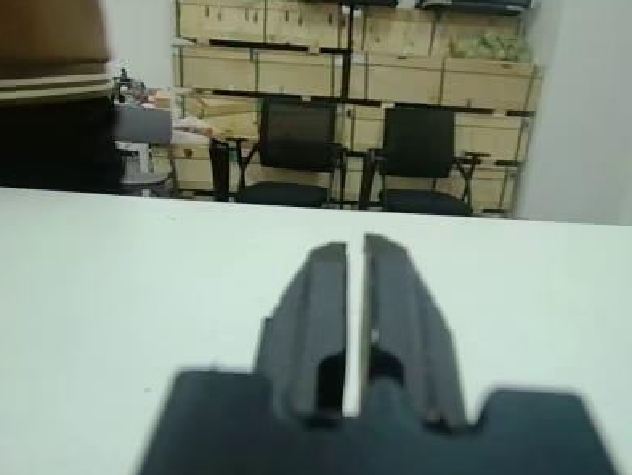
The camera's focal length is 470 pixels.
How far does the spot at [183, 172] lie from the point of view of this shot?
(A) 1.85 metres (B) 2.65 metres
Answer: (B)
Is the spot at [255, 39] less than 7 metres away from where the picture was taken?
(A) Yes (B) No
Answer: (A)
Which sits closer to the camera, the spot at [64, 297] or the spot at [159, 81], in this frame?
(A) the spot at [159, 81] (B) the spot at [64, 297]
Answer: (B)
Estimate the distance from the camera to the spot at [34, 315].
(A) 0.08 metres (B) 0.16 metres (C) 0.33 metres (D) 0.04 metres
Answer: (C)
Depth to the spot at [486, 55], please.
(A) 2.89 metres (B) 1.47 metres
Answer: (A)
Between the spot at [159, 81] and the spot at [183, 172], what's the distance?
(A) 2.16 metres (B) 1.13 metres
Answer: (B)
Does the spot at [34, 297] fall at a range of less than 0.5 metres from the camera?
(A) No (B) Yes
Answer: (B)
What is the true 3D distance from the spot at [34, 297] to the spot at [34, 315]?
Answer: 0.03 metres
